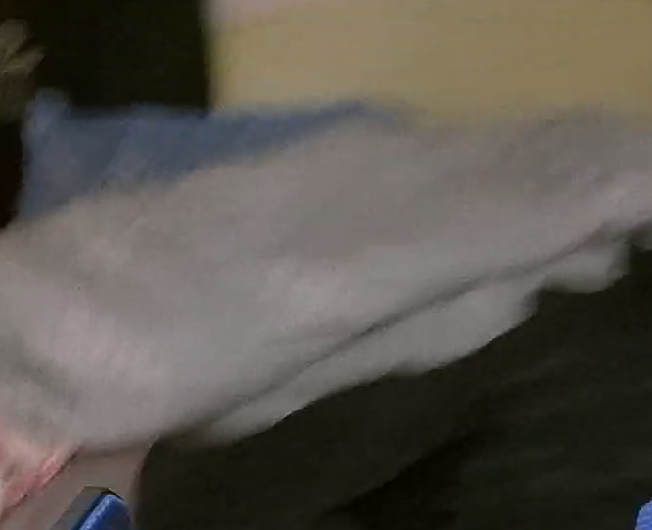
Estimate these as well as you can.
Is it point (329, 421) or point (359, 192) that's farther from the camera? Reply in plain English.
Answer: Point (359, 192) sits farther back.
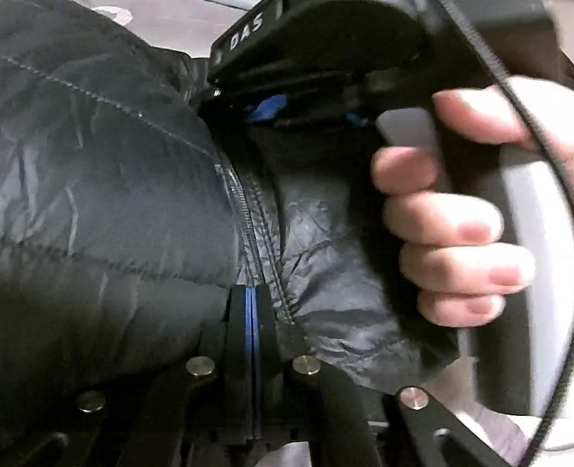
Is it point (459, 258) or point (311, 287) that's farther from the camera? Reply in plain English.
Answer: Point (311, 287) sits farther back.
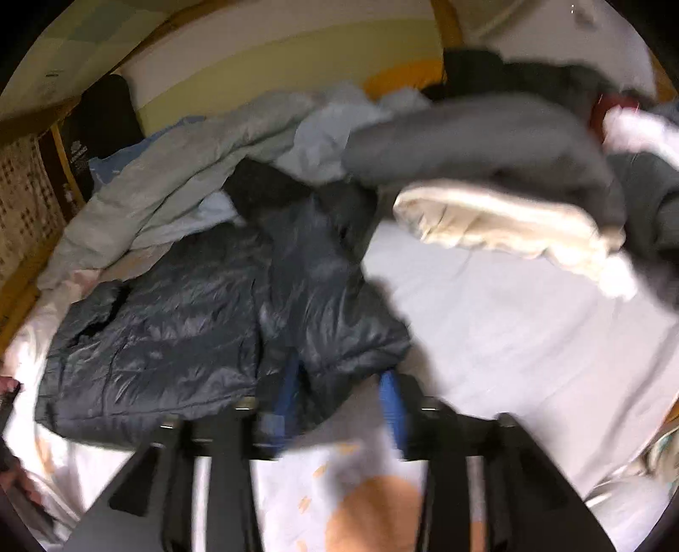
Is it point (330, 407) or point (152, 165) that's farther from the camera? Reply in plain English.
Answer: Point (152, 165) sits farther back.
